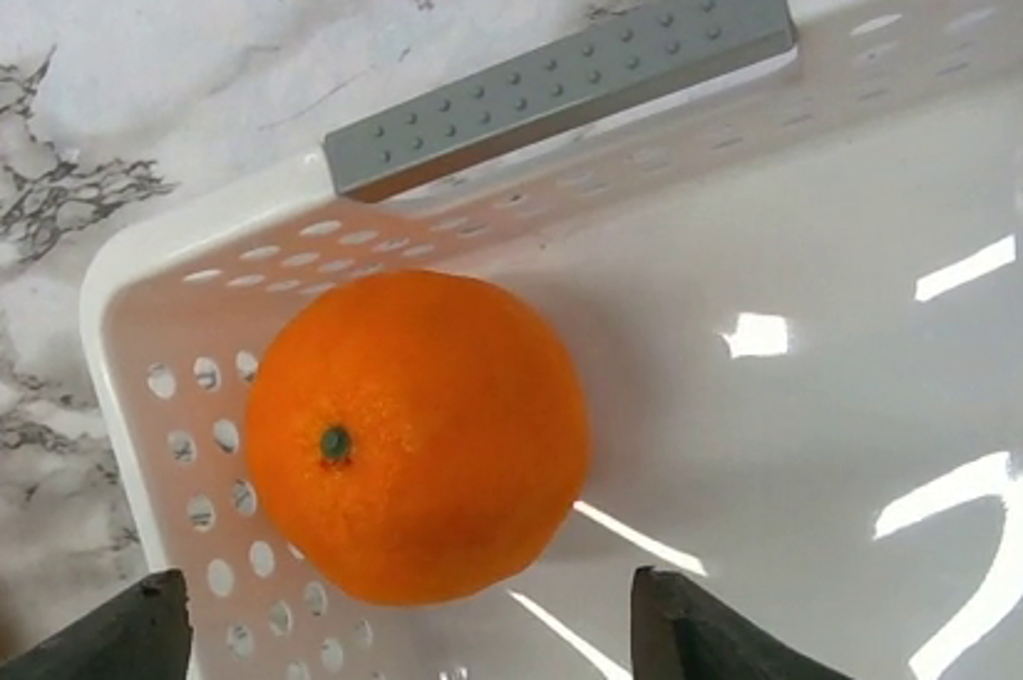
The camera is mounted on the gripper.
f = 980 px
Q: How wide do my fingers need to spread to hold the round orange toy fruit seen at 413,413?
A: 2.8 inches
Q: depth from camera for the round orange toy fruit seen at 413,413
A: 7.3 inches
